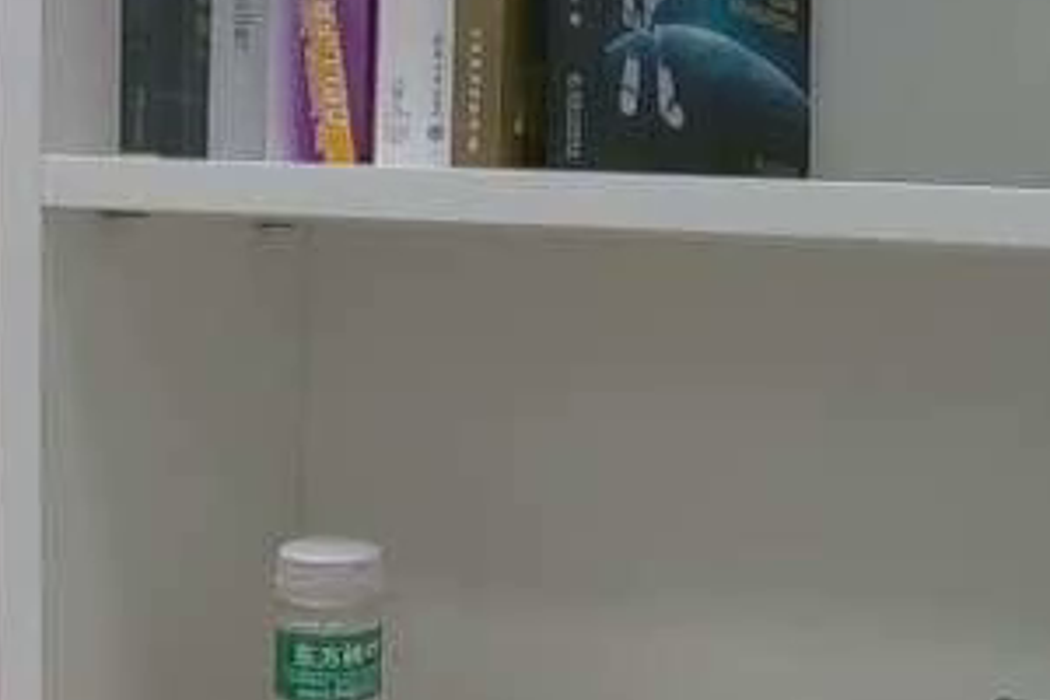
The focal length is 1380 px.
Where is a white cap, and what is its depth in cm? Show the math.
Location: (323, 568)
Opposite edges: (274, 572), (383, 572)
Span in pixels = 383 - 274 = 109 px
Physical span ≈ 4.0 cm
Depth = focal length * physical span / span in pixels = 1380 * 4.0 / 109 = 50.6 cm
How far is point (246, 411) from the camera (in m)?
0.66
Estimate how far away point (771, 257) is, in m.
0.52
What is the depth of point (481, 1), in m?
0.49
